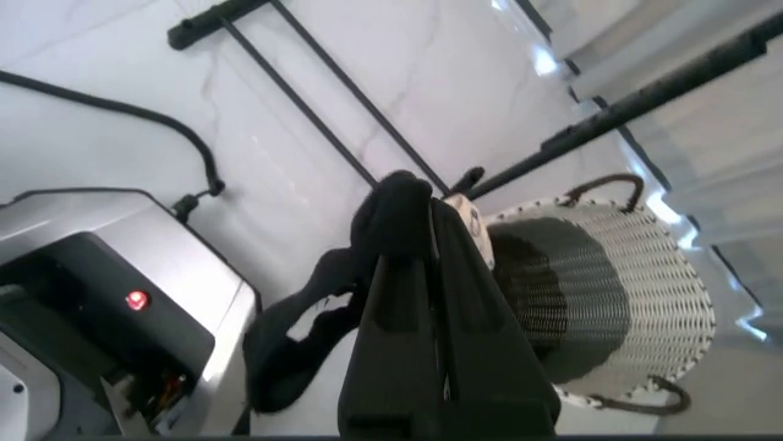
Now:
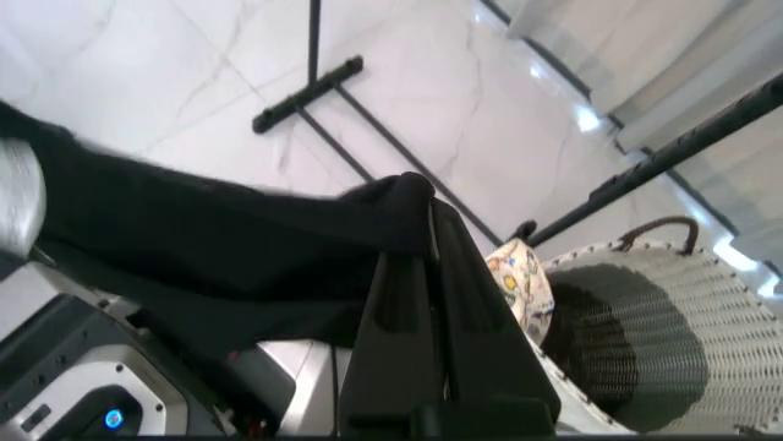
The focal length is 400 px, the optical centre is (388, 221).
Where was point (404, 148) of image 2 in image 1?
[350, 81]
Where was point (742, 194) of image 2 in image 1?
[679, 150]
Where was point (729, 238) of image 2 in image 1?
[661, 192]
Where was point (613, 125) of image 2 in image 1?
[569, 70]
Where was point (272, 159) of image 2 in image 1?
[194, 82]
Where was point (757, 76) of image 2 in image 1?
[715, 29]
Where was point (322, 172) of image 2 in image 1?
[255, 101]
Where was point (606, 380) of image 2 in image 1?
[537, 326]
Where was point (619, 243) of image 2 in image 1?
[566, 198]
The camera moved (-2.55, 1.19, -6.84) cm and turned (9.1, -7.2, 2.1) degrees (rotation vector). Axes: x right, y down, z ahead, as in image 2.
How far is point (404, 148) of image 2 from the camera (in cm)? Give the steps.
Match in image 1: (350, 81)
Lens distortion: small
Corrected for the turn = (350, 81) rotated by (-9.1, 7.2, -2.1) degrees = (397, 150)
Shift in x = 397 − 404 = -7 px, too small to triangulate
Estimated depth ≈ 116.7 cm
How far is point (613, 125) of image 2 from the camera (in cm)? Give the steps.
Match in image 1: (569, 70)
Lens distortion: small
Corrected for the turn = (569, 70) rotated by (-9.1, 7.2, -2.1) degrees = (618, 124)
Shift in x = 618 − 613 = 5 px, too small to triangulate
Estimated depth ≈ 136.0 cm
